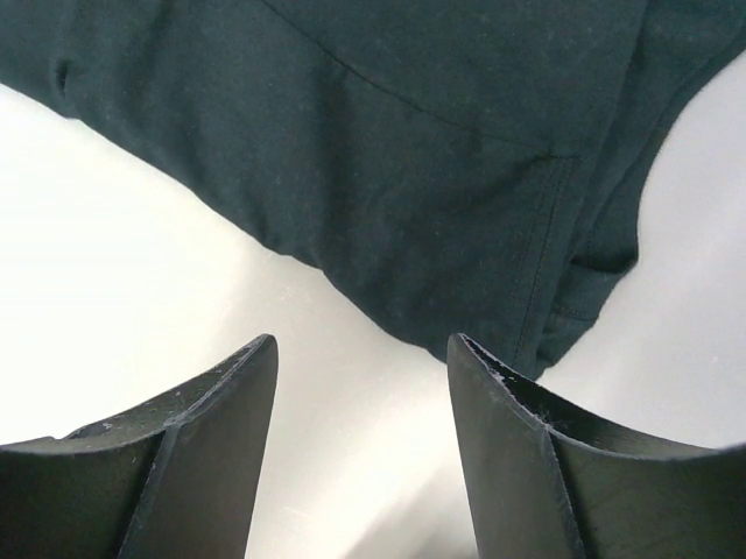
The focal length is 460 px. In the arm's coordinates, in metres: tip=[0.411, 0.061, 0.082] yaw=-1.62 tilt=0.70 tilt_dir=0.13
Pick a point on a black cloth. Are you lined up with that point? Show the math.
Black cloth: at (447, 154)
Where the gripper would land if it went straight down: (383, 303)
Offset right in the picture: about 0.026 m
Offset up in the picture: about 0.065 m
Picture right, in the arm's axes = (cos(yaw), sin(yaw)) = (cos(-1.62), sin(-1.62)) = (-0.049, -0.999)
Picture up, in the arm's axes = (-sin(yaw), cos(yaw)) = (0.999, -0.049)
Move = offset right * picture right + offset up * picture up = 0.026 * (-0.049, -0.999) + 0.065 * (0.999, -0.049) = (0.064, -0.029) m
New position = tip + move = (0.411, 0.061) + (0.064, -0.029) = (0.475, 0.032) m
Distance to move = sqrt(0.064^2 + (-0.029)^2) = 0.070 m
Lined up (within 0.02 m)? 0.070 >= 0.02, so no
